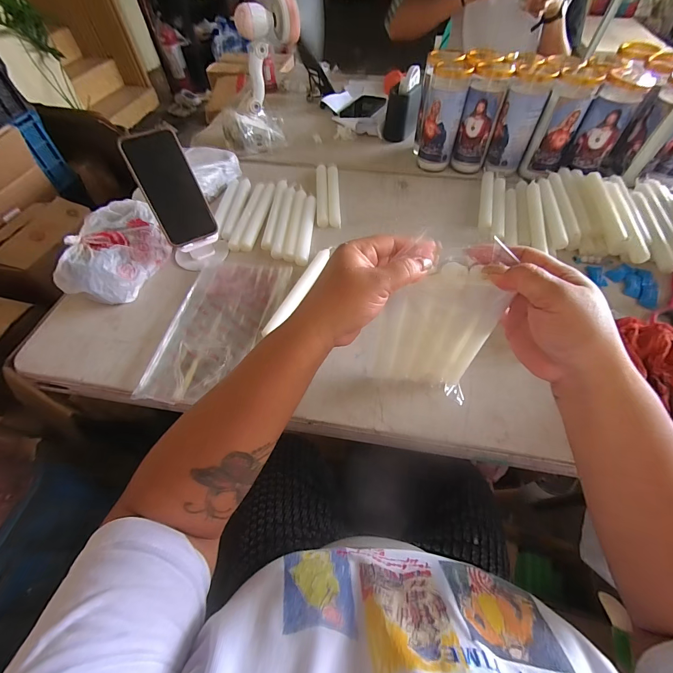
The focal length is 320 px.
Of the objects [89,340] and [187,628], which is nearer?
[187,628]

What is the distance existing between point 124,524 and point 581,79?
3.015 feet

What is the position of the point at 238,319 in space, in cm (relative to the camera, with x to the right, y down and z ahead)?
(-15.3, -2.6, 50.5)

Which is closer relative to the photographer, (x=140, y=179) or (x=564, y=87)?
(x=140, y=179)

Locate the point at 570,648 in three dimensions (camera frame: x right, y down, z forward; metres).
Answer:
(0.142, 0.190, 0.196)

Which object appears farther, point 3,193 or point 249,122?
point 3,193

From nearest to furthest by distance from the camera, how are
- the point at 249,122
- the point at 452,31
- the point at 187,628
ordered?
the point at 187,628 → the point at 249,122 → the point at 452,31

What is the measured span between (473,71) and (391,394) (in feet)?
2.127

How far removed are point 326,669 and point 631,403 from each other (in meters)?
0.252

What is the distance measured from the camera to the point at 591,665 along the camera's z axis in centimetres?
18.8

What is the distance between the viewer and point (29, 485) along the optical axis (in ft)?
1.708

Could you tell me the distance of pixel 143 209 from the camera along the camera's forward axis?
556mm

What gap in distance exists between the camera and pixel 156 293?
545mm

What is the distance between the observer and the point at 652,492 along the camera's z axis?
0.216 m

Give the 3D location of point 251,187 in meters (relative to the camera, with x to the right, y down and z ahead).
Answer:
(-0.185, -0.324, 0.701)

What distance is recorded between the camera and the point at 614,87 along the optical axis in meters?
0.587

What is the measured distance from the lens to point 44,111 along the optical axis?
156.7cm

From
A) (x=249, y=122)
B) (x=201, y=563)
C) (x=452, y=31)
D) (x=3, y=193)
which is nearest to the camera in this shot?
(x=201, y=563)

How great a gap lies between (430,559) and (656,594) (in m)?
0.151

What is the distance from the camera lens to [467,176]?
712 millimetres

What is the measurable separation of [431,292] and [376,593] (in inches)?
9.26

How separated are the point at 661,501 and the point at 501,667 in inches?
5.79

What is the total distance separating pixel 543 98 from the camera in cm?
62.3
